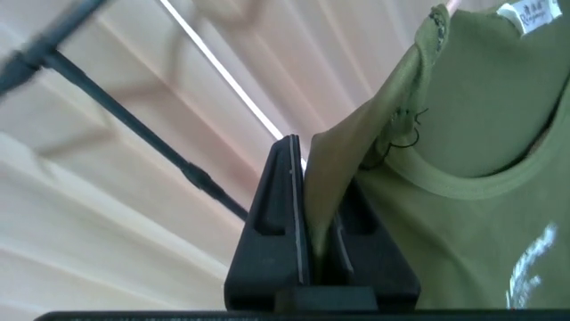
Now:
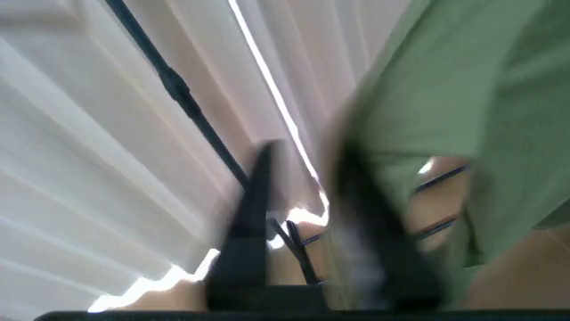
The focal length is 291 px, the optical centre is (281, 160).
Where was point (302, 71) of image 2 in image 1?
[310, 124]
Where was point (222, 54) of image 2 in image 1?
[234, 129]
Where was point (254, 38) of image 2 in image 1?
[259, 110]
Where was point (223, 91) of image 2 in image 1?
[242, 157]
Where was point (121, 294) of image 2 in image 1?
out of view
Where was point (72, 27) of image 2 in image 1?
[105, 138]
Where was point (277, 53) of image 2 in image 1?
[283, 117]
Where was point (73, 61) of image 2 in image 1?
[110, 165]
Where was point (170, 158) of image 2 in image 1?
[205, 226]
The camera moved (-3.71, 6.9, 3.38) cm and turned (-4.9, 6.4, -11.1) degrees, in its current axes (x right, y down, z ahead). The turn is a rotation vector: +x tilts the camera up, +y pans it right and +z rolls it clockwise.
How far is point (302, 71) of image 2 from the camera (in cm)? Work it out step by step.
Match in image 1: (310, 124)
Lens distortion: small
Without the rotation = (310, 124) rotated by (4.9, -6.4, 11.1) degrees = (287, 102)
Parallax in y = 102 − 71 = 31 px
Pixels from centre = 102 − 160 = -58 px
Depth = (focal length × move down − pixels from centre × move ahead) ÷ parallax = (291 × 6.9 − (-58) × 3.38) ÷ 31 = (2007.9 − (-196.04)) ÷ 31 = 2203.94 ÷ 31 = 71.1 cm
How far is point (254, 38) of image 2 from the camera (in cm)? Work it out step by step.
Match in image 1: (259, 110)
Lens distortion: small
Without the rotation = (259, 110) rotated by (4.9, -6.4, 11.1) degrees = (238, 77)
Parallax in y = 77 − 38 = 39 px
Pixels from centre = 77 − 160 = -83 px
Depth = (focal length × move down − pixels from centre × move ahead) ÷ parallax = (291 × 6.9 − (-83) × 3.38) ÷ 39 = (2007.9 − (-280.54)) ÷ 39 = 2288.44 ÷ 39 = 58.7 cm
